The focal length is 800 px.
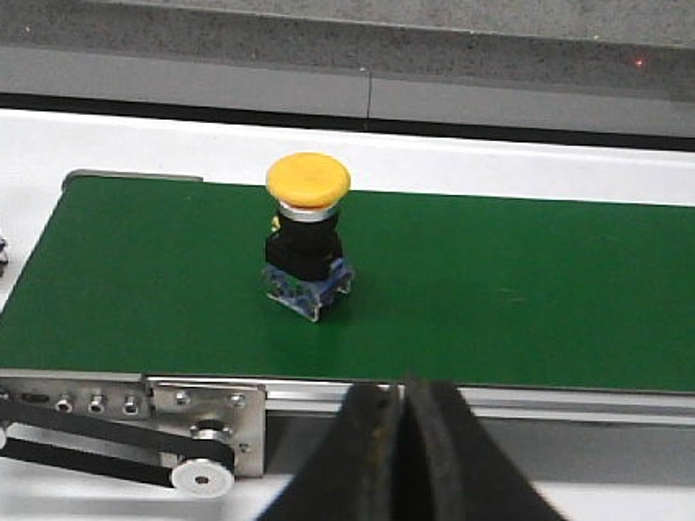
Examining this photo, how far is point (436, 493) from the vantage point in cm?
8.7

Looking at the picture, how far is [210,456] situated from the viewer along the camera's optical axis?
0.360 meters

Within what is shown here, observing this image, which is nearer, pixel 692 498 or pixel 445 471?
pixel 445 471

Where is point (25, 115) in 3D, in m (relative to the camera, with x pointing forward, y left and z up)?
(0.649, 0.251, 0.113)

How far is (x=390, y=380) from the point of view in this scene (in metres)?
0.365

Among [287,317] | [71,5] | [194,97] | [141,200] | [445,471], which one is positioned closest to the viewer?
[445,471]

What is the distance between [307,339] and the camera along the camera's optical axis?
1.260 feet

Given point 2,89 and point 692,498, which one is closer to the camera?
point 692,498

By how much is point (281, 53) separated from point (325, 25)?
4.2 centimetres

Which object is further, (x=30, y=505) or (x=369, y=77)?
(x=369, y=77)

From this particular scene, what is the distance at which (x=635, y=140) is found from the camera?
65.1 cm

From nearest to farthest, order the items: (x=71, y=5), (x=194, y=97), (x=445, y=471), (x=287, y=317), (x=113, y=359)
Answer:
(x=445, y=471), (x=113, y=359), (x=287, y=317), (x=71, y=5), (x=194, y=97)

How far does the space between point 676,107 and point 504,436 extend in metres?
0.342

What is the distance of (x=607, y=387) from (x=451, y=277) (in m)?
0.099

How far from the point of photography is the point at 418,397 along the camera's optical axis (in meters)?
0.111

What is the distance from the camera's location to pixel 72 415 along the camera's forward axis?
0.354 m

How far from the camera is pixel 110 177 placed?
47.6 cm

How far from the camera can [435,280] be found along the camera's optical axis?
419mm

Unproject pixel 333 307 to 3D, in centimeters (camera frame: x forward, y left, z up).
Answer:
(40.2, 0.7, -2.3)

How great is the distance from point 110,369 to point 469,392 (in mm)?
161

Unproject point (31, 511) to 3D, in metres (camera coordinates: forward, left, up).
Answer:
(0.389, 0.146, -0.117)

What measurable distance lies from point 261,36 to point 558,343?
344mm

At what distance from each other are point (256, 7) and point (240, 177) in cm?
12.7
